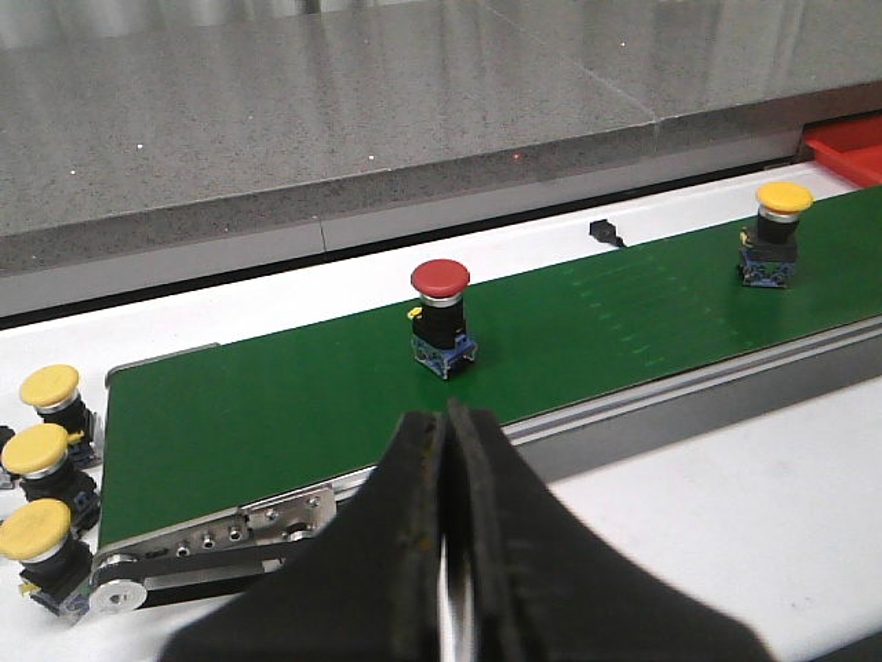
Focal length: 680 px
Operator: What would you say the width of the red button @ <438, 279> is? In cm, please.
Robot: ~3.7 cm.
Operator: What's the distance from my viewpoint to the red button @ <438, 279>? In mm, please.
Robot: ~432 mm.
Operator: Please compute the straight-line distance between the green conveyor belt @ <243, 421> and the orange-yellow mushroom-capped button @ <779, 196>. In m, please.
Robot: ~0.415 m.
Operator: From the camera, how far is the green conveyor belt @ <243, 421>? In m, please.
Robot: ~0.441 m.
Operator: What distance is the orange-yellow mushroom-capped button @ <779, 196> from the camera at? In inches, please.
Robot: ~20.0 in.
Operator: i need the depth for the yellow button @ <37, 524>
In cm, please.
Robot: ~38.1 cm.
